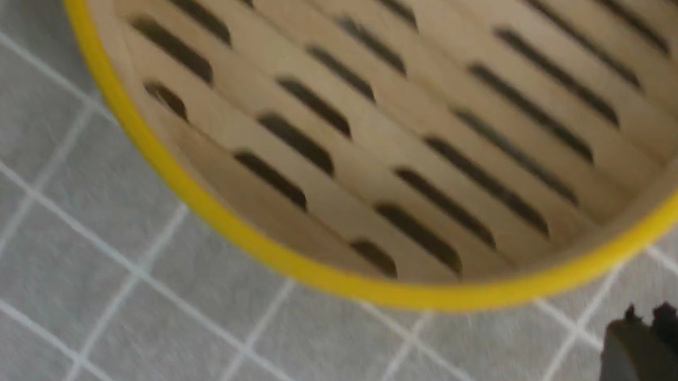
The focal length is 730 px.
The real-world distance between the point at (73, 175) and the point at (599, 158) is approximately 189 millimeters.
The camera's distance to the point at (82, 87) comes out to 277 millimeters.
The distance from the camera to the point at (338, 108) minus the distance to the point at (637, 234) comes out to 37 millimeters.
